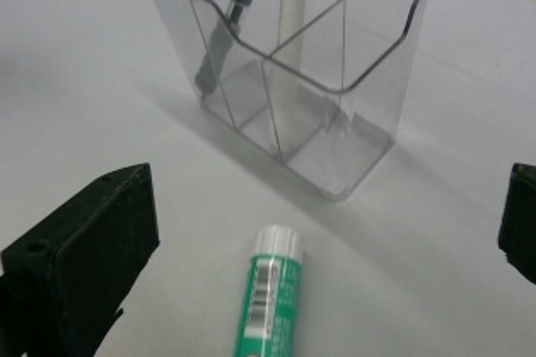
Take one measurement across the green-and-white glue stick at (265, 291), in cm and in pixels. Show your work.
Physical size ≈ 2.3 cm
Opposite edges: (246, 290), (298, 295)
Size in the image = √((298 − 246)² + (295 − 290)²) = 52 px
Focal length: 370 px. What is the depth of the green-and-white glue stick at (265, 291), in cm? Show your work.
Distance = focal length × physical size / size in the image = 370 × 2.3 / 52 = 16.4 cm
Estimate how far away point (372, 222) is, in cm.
19.9
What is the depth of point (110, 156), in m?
0.24
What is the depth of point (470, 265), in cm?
18.1
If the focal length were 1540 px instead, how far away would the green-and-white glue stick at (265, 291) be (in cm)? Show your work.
Distance = focal length × physical size / size in the image = 1540 × 2.3 / 52 = 68.1 cm
